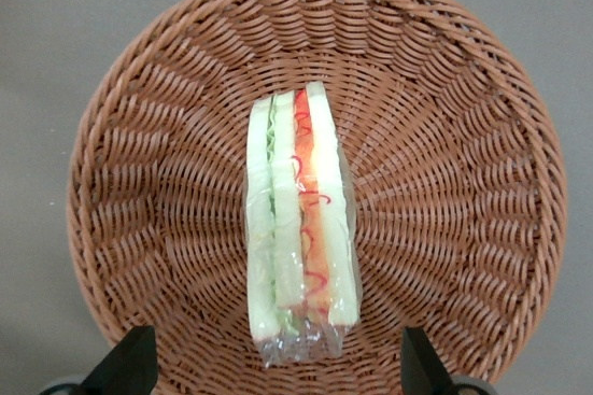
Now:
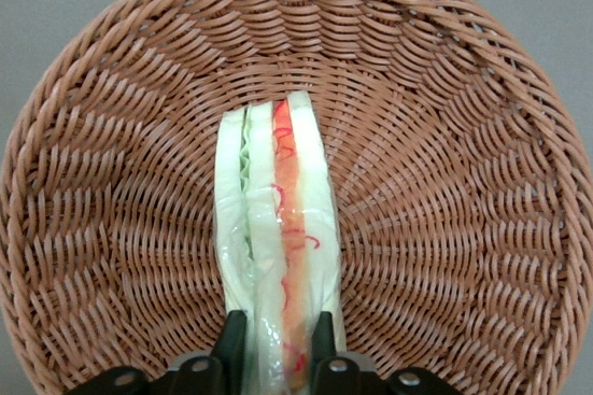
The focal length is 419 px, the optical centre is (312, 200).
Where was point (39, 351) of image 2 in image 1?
[103, 296]
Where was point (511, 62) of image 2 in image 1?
[493, 56]
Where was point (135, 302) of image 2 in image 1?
[176, 262]
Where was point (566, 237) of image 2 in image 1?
[539, 201]
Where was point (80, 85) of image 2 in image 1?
[138, 77]
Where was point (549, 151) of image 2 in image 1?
[525, 129]
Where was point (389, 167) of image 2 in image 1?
[392, 145]
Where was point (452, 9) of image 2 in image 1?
[444, 12]
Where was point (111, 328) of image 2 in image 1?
[157, 283]
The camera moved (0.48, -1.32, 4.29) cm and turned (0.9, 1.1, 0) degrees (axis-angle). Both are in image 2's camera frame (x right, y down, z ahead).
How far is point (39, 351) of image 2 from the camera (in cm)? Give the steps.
Match in image 1: (103, 296)
Lens distortion: small
Corrected for the turn = (103, 296) rotated by (-0.9, -1.1, 0) degrees = (92, 304)
Shift in x = 92 − 39 = 53 px
Pixels from centre = 92 − 312 = -220 px
Depth = (focal length × move right − pixels from centre × move ahead) ÷ shift = (419 × 0.48 − (-220) × 4.29) ÷ 53 = (201.12 − (-943.8)) ÷ 53 = 1144.92 ÷ 53 = 21.6 cm
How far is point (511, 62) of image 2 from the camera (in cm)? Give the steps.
Match in image 1: (493, 56)
Lens distortion: small
Corrected for the turn = (493, 56) rotated by (-0.9, -1.1, 0) degrees = (483, 64)
Shift in x = 483 − 511 = -28 px
Pixels from centre = 483 − 312 = 171 px
Depth = (focal length × move right − pixels from centre × move ahead) ÷ shift = (419 × 0.48 − 171 × 4.29) ÷ (-28) = (201.12 − 733.59) ÷ (-28) = -532.47 ÷ (-28) = 19.0 cm
